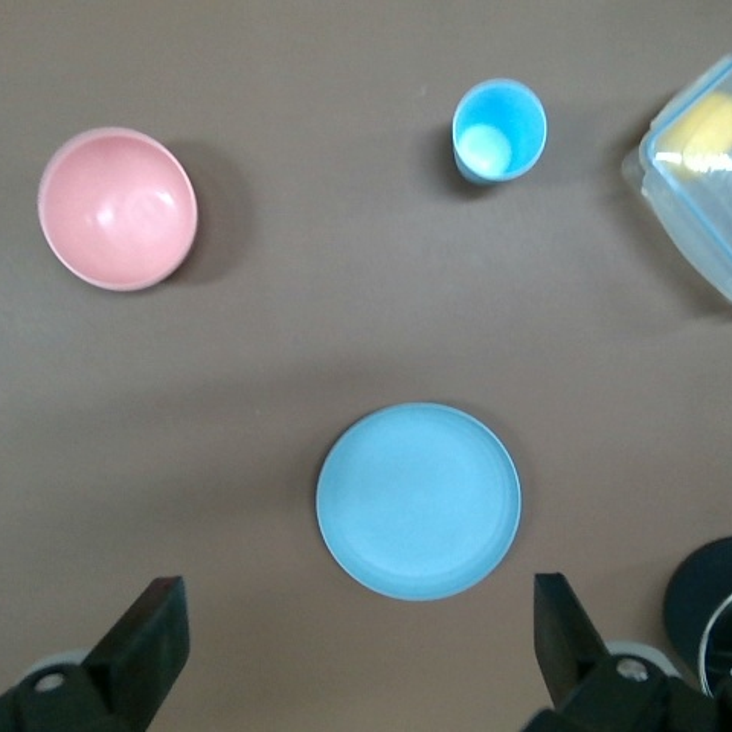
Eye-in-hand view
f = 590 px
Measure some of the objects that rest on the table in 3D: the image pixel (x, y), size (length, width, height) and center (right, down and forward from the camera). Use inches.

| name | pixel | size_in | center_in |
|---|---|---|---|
| blue cup | [499, 127] | [3.0, 2.8, 2.6] | [4.5, -8.0, 20.3] |
| pink bowl | [116, 208] | [5.4, 5.0, 1.5] | [-8.8, -5.6, 21.8] |

